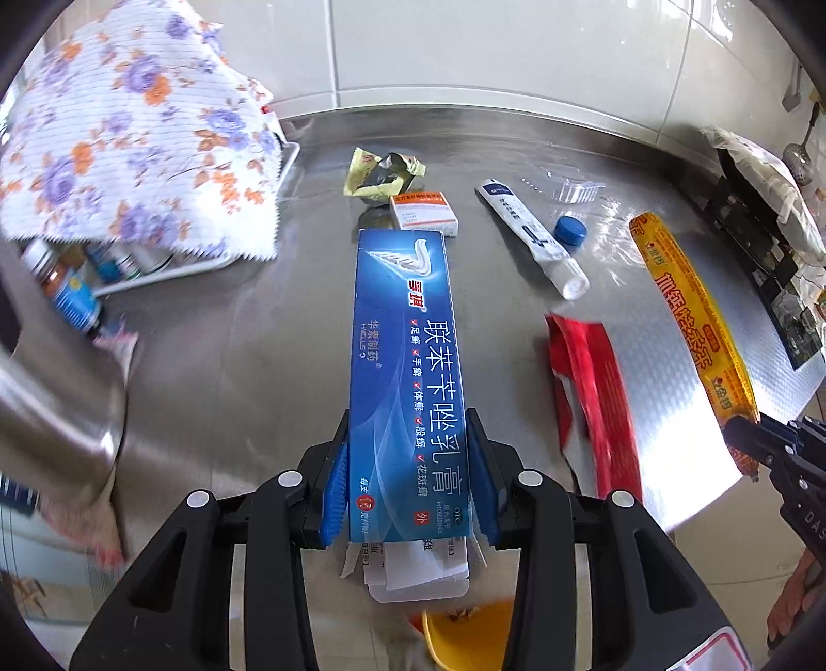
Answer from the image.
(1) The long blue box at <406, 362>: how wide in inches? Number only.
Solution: 1.5
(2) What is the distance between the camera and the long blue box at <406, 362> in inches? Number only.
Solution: 4.3
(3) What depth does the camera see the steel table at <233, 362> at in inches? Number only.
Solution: 7.6
